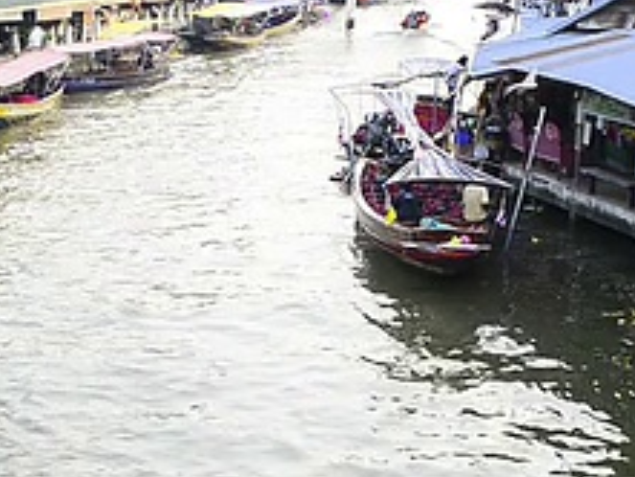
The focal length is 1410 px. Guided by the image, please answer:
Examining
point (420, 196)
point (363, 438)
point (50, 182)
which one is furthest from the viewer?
point (50, 182)

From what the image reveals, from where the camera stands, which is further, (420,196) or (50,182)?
(50,182)

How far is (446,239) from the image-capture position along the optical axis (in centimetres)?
2449

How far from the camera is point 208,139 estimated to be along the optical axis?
4096 centimetres

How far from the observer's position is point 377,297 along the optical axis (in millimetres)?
24074

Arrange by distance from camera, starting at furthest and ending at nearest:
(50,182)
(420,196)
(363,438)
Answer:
(50,182) > (420,196) > (363,438)

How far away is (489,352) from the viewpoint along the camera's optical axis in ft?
70.2

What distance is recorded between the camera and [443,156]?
88.7ft

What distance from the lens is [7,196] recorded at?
3192 centimetres

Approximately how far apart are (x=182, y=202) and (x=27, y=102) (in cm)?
1399

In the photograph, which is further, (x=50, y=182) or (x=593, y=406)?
(x=50, y=182)

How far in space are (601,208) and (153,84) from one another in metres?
29.5

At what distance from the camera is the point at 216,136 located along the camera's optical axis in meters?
41.5

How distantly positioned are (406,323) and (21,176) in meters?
15.1

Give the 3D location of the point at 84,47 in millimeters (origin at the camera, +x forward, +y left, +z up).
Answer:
(52948, 8771, 7186)

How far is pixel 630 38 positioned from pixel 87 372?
609 inches

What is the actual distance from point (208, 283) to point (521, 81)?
41.9 feet

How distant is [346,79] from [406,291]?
1340 inches

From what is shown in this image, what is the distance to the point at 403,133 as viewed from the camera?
1306 inches

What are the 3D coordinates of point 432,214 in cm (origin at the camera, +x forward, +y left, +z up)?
(2598, -207, 43)

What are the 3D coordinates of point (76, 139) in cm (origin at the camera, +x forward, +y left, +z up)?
(4062, 700, 288)

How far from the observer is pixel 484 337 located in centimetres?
2214
